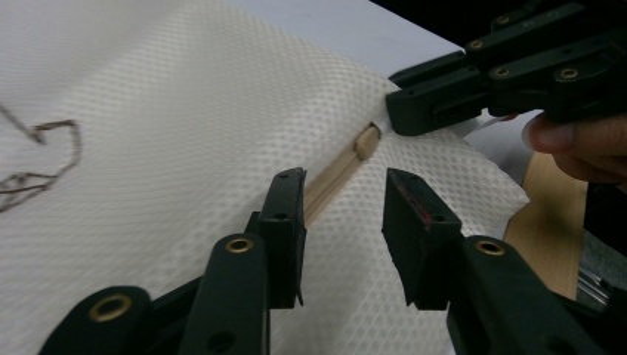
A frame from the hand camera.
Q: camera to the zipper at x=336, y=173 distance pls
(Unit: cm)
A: 13.5
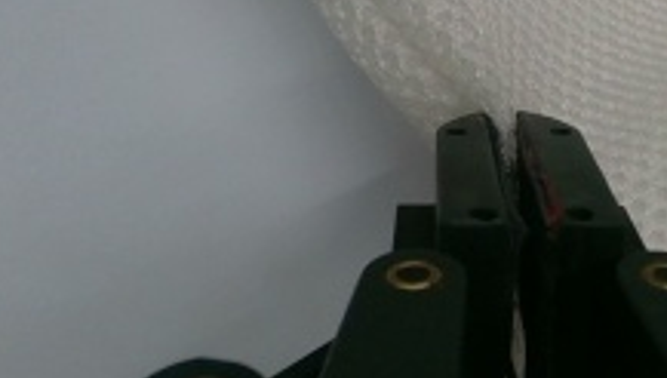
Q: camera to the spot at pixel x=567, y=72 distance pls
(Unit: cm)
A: 14.4
